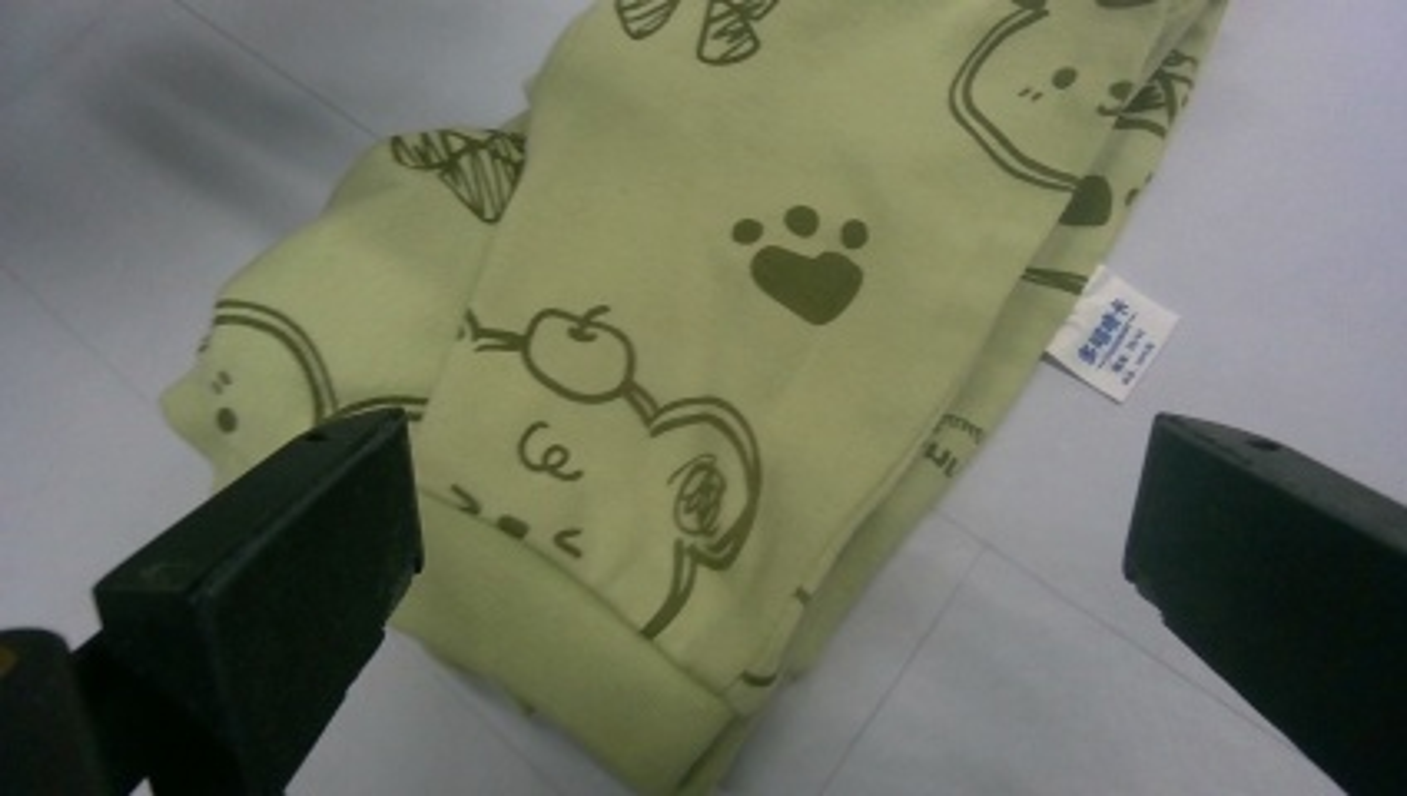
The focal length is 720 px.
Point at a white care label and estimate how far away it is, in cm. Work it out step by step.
Location: (1113, 349)
Opposite edges: (1074, 312), (1149, 360)
Apparent span = sqrt((1149 - 1074)^2 + (360 - 312)^2) = 89 px
True span: about 1.9 cm
Depth = focal length * true span / apparent span = 720 * 1.9 / 89 = 15.4 cm
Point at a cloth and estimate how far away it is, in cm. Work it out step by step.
Location: (665, 333)
Opposite edges: (530, 96), (980, 446)
Apparent span = sqrt((980 - 530)^2 + (446 - 96)^2) = 570 px
True span: about 12.6 cm
Depth = focal length * true span / apparent span = 720 * 12.6 / 570 = 15.9 cm
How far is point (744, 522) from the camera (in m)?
0.132
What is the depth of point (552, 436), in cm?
13.5
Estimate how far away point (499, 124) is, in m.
0.199
